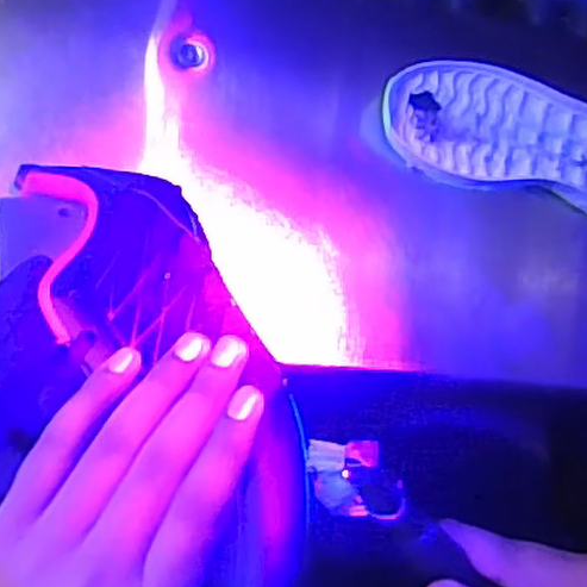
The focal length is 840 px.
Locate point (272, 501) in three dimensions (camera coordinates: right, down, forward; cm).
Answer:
(-0.7, 7.4, 30.9)

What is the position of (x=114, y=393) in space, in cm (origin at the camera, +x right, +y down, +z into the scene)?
(-6.6, 3.6, 32.1)

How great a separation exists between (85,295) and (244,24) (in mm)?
283

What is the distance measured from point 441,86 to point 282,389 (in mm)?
275

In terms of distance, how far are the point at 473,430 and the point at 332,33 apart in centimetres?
35.5

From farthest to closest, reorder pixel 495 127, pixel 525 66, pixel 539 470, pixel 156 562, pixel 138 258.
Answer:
pixel 539 470 → pixel 525 66 → pixel 495 127 → pixel 138 258 → pixel 156 562

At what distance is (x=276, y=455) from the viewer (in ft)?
1.033

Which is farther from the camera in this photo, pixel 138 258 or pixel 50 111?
pixel 50 111

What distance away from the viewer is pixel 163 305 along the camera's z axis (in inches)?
14.13

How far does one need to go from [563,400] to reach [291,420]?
0.423 m

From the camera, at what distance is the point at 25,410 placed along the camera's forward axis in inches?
13.26

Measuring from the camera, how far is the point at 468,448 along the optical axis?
727mm

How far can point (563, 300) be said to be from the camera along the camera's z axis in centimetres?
57.1

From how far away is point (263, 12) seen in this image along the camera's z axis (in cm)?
56.1

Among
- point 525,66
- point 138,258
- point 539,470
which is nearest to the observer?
point 138,258

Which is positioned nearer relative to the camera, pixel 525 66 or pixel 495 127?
pixel 495 127

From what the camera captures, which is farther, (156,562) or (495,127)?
(495,127)

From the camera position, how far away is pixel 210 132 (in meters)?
0.584

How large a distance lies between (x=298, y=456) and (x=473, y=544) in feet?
0.299

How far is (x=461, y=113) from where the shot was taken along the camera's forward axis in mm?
530

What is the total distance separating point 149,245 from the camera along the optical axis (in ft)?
1.256

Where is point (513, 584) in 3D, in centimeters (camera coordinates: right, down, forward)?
(9.1, 11.8, 35.0)

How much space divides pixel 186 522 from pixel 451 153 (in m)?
0.314
